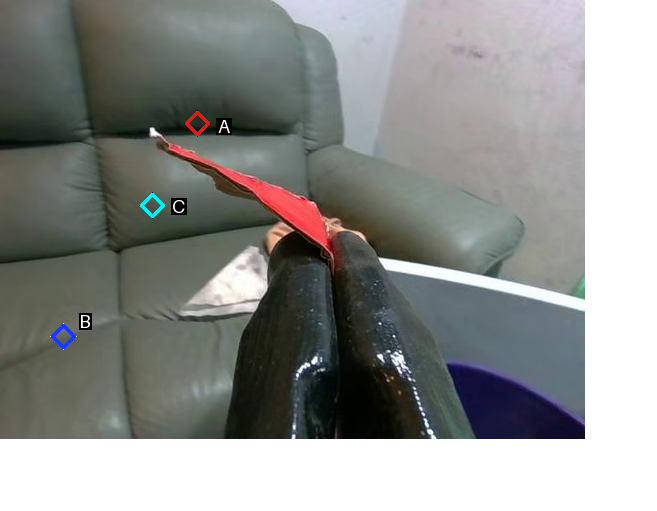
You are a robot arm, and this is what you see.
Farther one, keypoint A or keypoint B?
keypoint A
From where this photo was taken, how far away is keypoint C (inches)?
32.9
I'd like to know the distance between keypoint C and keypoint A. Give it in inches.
9.1
